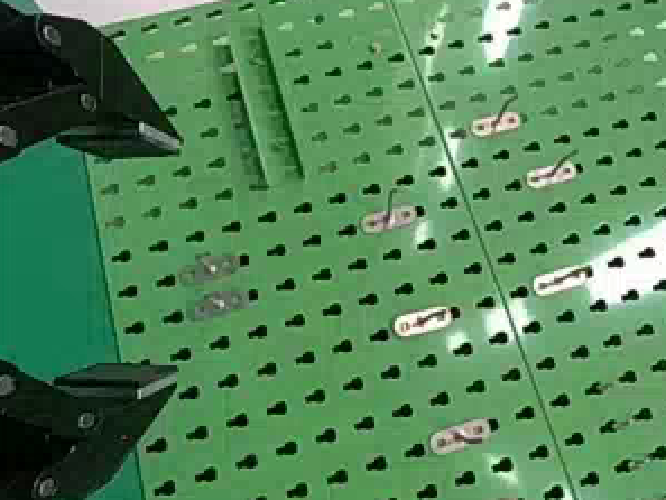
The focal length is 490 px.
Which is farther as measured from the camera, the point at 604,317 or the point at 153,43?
the point at 153,43

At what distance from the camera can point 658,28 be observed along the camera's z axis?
72.2cm

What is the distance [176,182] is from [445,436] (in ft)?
1.593

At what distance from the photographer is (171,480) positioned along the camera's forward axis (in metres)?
0.588

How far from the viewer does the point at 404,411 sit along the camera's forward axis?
603mm

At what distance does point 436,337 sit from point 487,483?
0.183 meters

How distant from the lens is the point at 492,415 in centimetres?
57.7

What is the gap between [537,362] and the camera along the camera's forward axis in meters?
0.593

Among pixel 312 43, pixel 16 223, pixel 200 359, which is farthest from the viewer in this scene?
pixel 312 43

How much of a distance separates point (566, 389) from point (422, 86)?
468 millimetres

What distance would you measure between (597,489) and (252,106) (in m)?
0.669

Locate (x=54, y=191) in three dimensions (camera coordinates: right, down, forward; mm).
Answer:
(-315, -66, 587)

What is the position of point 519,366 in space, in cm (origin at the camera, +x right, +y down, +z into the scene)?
(23.8, 14.9, 59.3)

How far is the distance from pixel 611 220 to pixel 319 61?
483mm

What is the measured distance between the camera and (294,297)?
0.632 meters

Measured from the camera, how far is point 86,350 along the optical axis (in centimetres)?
55.4

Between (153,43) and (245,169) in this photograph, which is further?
(153,43)

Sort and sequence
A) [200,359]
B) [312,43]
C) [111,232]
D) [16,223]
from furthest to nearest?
[312,43], [111,232], [200,359], [16,223]

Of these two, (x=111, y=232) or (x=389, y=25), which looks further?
(x=389, y=25)

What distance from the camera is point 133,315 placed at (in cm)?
63.7

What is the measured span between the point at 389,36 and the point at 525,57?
214 millimetres

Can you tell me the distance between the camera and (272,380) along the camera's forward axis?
602 mm

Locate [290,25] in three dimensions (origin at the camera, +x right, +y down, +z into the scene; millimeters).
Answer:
(-63, -342, 753)
